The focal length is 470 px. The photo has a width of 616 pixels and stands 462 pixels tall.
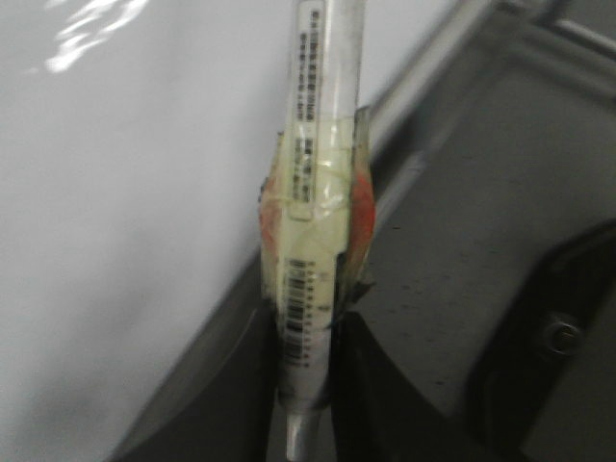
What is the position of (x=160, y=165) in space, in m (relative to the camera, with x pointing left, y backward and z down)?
(0.054, -0.173, -0.017)

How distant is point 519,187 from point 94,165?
0.985 meters

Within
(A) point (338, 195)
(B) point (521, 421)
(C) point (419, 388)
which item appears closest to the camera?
(A) point (338, 195)

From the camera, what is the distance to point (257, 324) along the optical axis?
0.102 metres

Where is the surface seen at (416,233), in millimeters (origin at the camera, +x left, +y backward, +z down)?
(-232, -1023, 47)

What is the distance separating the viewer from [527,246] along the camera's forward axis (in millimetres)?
974

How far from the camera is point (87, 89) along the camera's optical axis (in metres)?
0.152

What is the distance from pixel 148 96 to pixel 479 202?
94.5cm

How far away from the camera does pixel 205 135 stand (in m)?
0.178

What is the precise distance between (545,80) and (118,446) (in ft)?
3.561

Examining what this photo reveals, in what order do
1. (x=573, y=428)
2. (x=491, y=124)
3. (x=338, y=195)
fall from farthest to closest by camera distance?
(x=491, y=124), (x=573, y=428), (x=338, y=195)

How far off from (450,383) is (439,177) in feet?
1.400

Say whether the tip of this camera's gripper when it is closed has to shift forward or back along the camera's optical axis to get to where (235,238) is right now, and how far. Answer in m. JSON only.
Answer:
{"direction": "forward", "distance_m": 0.083}

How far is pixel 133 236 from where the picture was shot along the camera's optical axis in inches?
6.92

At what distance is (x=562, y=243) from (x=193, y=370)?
0.938 meters

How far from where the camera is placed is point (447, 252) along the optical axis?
3.289 feet

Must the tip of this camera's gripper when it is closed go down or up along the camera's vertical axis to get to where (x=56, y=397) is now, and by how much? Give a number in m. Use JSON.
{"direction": "down", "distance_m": 0.036}

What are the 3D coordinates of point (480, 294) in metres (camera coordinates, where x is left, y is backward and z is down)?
(-0.351, -0.974, 0.168)

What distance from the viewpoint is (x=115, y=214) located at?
0.170 meters

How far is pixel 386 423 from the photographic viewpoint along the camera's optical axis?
70mm

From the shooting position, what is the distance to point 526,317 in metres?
0.875

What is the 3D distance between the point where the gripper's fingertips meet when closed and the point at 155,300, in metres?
0.095

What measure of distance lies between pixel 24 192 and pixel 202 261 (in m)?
0.068

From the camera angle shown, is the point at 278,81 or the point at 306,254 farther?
the point at 278,81

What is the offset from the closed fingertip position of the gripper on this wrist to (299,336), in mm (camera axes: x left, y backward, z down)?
(1, 15, -6)

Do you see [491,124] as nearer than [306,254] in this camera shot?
No

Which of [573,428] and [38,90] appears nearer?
[38,90]
